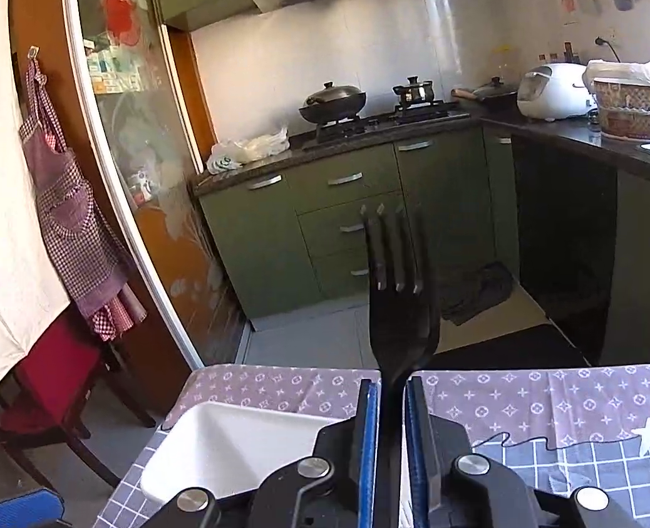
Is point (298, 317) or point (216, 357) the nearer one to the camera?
point (216, 357)

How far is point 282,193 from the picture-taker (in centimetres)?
164.5

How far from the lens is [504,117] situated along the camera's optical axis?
1361mm

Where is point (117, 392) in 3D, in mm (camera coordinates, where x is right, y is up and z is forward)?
(-901, -509, 1405)

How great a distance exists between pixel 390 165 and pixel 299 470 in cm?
160.7

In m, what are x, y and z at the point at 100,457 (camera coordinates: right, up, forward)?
(-1.063, -0.826, 1.378)

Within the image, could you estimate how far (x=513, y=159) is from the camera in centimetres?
127.5

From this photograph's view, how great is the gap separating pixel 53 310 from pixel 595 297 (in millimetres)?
1666

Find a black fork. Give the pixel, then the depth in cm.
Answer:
(401,288), 12.1 cm

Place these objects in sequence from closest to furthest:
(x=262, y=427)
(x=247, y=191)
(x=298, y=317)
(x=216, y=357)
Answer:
1. (x=262, y=427)
2. (x=216, y=357)
3. (x=247, y=191)
4. (x=298, y=317)

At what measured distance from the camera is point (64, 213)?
100.7cm

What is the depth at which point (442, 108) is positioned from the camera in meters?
1.695

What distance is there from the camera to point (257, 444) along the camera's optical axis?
0.177 metres

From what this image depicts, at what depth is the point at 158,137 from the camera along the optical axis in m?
1.426

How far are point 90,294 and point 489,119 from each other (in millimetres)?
1607

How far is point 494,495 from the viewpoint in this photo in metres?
0.060

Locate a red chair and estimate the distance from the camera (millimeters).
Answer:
[62,382], 1069 millimeters

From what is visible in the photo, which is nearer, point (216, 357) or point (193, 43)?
point (216, 357)

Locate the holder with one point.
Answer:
(213, 451)

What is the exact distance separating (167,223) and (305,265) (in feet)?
2.223
